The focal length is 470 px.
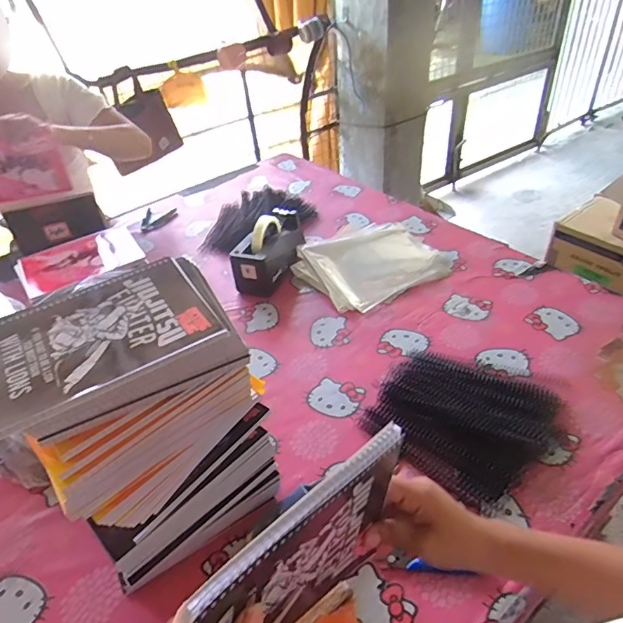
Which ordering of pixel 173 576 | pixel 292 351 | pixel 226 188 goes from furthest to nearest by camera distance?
pixel 226 188, pixel 292 351, pixel 173 576

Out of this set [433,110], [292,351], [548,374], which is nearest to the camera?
[548,374]

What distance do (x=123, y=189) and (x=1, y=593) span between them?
4.954ft

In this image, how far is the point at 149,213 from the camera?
1251 millimetres

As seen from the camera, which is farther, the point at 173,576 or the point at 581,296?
the point at 581,296

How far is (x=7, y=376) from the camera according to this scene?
1.315ft

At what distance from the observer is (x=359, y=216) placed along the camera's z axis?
1164 millimetres

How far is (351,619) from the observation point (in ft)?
1.590

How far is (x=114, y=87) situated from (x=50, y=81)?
0.494 m

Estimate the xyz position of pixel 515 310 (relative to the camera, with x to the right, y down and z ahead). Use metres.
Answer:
(0.370, -0.002, 0.852)

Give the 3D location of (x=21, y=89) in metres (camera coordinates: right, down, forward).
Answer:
(-0.721, -0.552, 1.165)

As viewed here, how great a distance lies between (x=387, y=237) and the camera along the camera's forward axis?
1.027 metres

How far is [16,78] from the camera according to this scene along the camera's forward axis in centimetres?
115.4

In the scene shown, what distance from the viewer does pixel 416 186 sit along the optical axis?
2721 mm

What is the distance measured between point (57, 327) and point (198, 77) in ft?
5.294

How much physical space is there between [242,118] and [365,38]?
0.617m

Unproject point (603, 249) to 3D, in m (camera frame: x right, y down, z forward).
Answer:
(1.130, -0.241, 1.818)

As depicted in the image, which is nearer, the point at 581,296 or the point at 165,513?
the point at 165,513

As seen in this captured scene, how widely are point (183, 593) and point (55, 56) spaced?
1.697 metres

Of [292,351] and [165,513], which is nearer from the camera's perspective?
[165,513]

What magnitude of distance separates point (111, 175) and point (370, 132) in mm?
1189

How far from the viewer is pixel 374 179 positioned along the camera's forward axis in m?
2.450

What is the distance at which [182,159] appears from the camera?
6.211 ft
